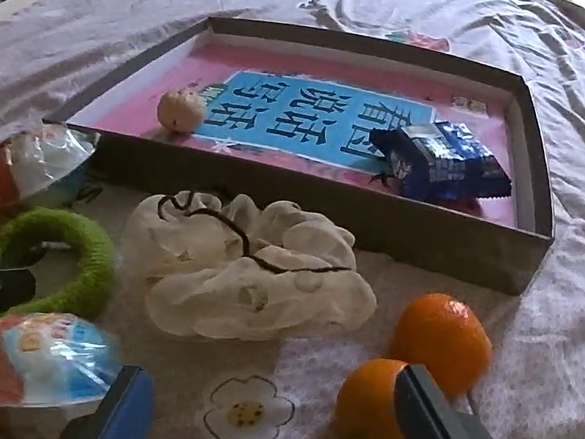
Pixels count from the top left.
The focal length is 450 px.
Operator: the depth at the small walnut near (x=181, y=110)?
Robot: 26.8 centimeters.
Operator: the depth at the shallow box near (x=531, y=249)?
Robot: 18.2 centimeters.
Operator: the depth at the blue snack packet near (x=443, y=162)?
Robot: 21.7 centimeters.
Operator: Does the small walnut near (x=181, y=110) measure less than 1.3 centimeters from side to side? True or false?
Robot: False.
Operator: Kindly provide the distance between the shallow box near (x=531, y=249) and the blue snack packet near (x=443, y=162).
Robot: 6.5 centimeters.
